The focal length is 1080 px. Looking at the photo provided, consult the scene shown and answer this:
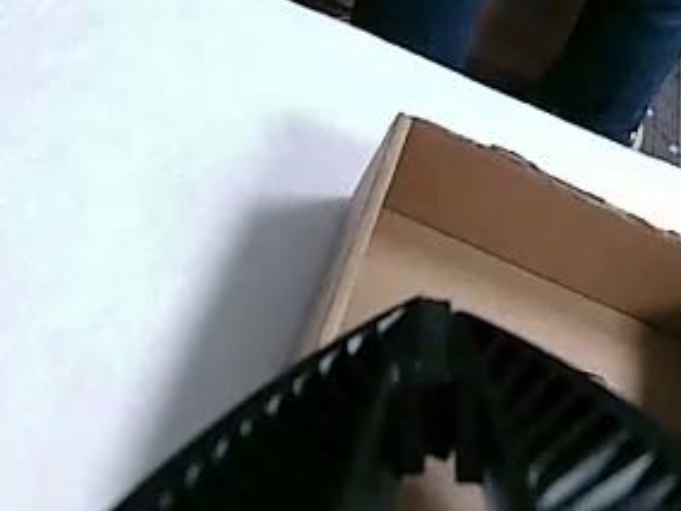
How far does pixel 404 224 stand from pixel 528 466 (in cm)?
31.4

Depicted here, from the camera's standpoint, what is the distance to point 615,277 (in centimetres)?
40.2

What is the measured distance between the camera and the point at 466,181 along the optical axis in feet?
1.273

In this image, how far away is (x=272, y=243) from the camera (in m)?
0.396

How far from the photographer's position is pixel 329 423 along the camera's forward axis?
0.110 metres

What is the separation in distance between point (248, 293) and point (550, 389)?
0.276m

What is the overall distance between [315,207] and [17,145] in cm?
10.3

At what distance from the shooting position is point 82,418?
13.67 inches

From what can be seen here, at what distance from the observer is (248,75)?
0.434 m

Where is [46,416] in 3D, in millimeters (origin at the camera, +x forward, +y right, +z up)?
(345, -85, -46)

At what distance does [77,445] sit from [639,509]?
0.273 meters

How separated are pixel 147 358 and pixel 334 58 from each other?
156 mm

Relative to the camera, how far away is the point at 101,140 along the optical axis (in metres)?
0.399

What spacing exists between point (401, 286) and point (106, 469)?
117mm

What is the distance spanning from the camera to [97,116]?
404mm

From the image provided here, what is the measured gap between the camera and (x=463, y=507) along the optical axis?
0.361 metres

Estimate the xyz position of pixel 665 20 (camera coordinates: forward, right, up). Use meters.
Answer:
(1.095, 0.340, 0.247)

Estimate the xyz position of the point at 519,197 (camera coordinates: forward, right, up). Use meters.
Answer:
(0.386, 0.064, 0.020)
